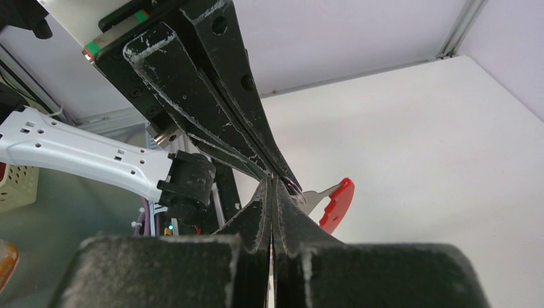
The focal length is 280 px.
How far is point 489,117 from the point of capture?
0.633m

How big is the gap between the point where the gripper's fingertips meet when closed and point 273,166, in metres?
0.018

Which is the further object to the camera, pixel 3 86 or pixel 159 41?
pixel 3 86

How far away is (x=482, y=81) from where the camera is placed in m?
0.701

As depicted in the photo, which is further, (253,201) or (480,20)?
(480,20)

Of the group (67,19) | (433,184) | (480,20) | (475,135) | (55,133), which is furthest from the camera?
(480,20)

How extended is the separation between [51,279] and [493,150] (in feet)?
2.826

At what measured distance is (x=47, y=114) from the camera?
1.884 feet

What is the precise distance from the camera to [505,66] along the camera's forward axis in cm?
67.7

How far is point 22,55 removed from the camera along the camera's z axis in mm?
498

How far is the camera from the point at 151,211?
1.664 ft

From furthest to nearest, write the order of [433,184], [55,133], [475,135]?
[475,135] → [433,184] → [55,133]

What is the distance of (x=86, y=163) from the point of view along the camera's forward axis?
34.8 centimetres

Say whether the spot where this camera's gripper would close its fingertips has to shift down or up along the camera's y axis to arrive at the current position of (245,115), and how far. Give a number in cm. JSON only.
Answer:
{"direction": "up", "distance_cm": 3.7}

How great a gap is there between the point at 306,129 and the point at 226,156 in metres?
0.444

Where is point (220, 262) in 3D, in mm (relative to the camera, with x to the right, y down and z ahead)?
(-6, 12, 31)

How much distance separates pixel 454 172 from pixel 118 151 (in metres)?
0.601

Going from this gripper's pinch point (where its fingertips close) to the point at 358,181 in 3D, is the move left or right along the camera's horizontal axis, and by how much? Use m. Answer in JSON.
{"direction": "right", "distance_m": 0.166}

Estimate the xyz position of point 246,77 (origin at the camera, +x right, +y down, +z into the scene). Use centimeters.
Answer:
(-1.4, -4.0, 14.3)

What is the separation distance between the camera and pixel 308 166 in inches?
22.24

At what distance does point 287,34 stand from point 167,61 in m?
0.567

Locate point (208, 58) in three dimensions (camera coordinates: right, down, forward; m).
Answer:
(-0.029, -0.043, 0.124)

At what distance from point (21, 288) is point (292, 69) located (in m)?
0.679

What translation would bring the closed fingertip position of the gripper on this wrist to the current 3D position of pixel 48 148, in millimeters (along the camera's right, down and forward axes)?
(-273, -24, 183)

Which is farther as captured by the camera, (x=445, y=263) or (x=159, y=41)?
(x=159, y=41)

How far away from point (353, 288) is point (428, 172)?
0.605 meters

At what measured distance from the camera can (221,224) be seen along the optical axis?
1.634 feet
